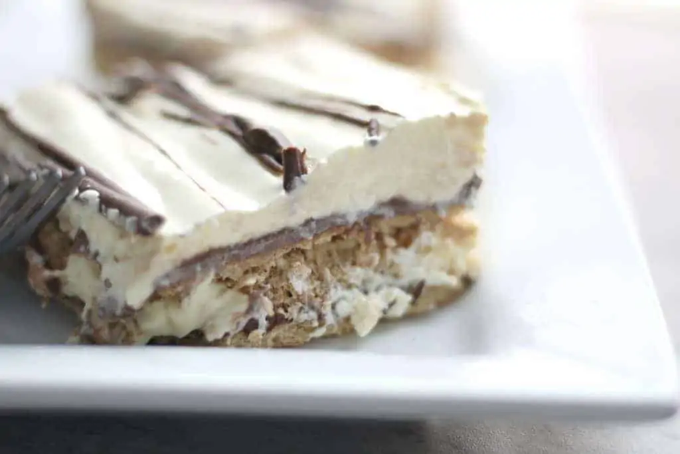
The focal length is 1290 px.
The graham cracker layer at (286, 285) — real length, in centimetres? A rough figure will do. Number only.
7
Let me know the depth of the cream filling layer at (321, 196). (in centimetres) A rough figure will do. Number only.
20
